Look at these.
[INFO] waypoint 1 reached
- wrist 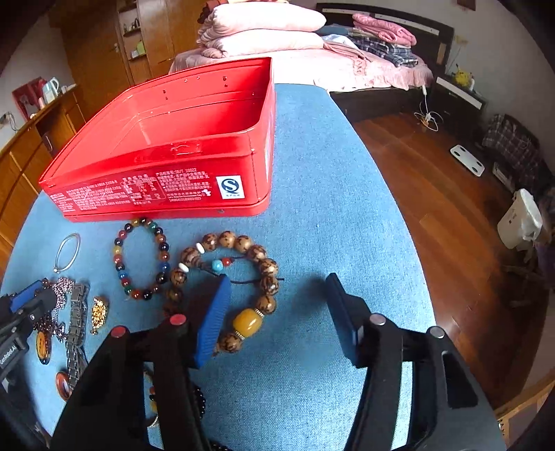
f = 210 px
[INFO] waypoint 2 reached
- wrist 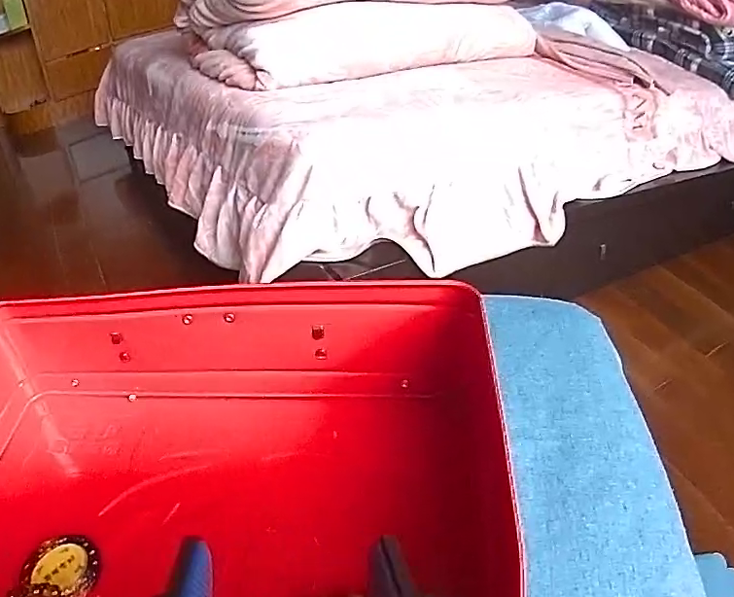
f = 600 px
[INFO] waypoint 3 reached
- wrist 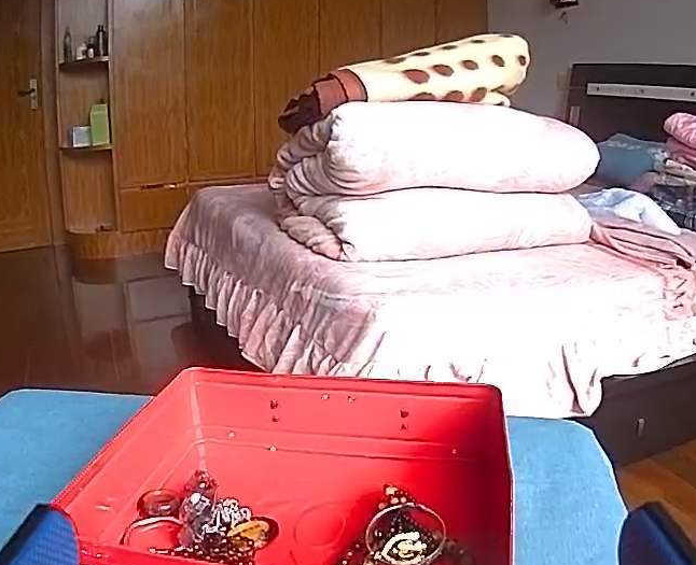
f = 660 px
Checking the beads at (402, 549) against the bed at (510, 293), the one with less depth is the beads.
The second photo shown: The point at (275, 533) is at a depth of 22.7 centimetres.
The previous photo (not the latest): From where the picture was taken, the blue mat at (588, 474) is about 24.9 centimetres away.
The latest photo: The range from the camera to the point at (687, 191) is 171.1 centimetres.
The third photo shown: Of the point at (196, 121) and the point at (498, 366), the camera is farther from the point at (196, 121).
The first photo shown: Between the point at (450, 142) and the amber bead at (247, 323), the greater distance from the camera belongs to the point at (450, 142).
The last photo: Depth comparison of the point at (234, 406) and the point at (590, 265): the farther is the point at (590, 265).
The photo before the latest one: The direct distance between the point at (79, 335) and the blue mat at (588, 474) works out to 25.4 centimetres.
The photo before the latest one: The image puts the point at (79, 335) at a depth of 27.5 centimetres.
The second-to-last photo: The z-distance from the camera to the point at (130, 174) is 210.0 centimetres.
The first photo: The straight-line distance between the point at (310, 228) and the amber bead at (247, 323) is 7.5 centimetres.
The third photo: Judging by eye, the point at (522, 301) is 116.6 centimetres from the camera.
